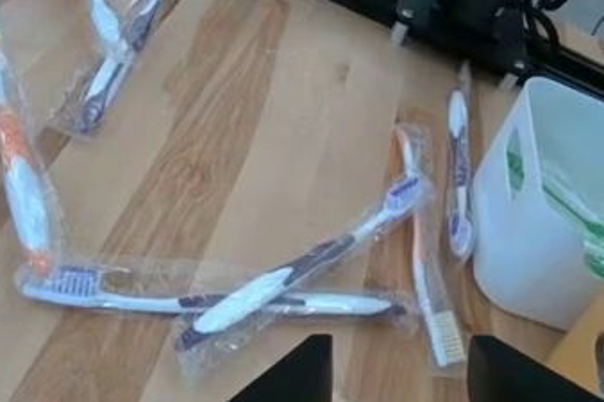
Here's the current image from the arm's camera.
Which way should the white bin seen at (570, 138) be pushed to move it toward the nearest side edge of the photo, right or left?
right
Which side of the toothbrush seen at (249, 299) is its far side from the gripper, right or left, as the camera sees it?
left
